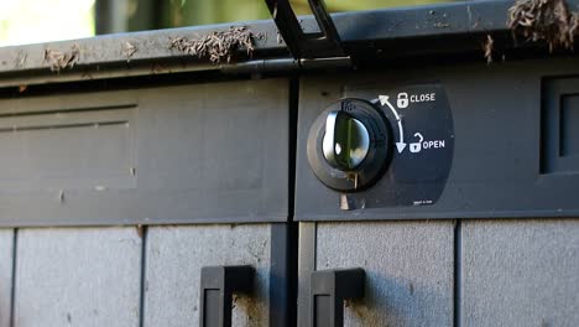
The real width of the lock faceplate seen at (x=390, y=149) is roughly 9.5 cm.
The real-world width of the round lock dial is close to 6.0 cm.
The distance from the camera to the lock faceplate seen at (x=390, y=149) comes out to 93.7 cm.
The round lock dial sits 94.0 cm from the camera.
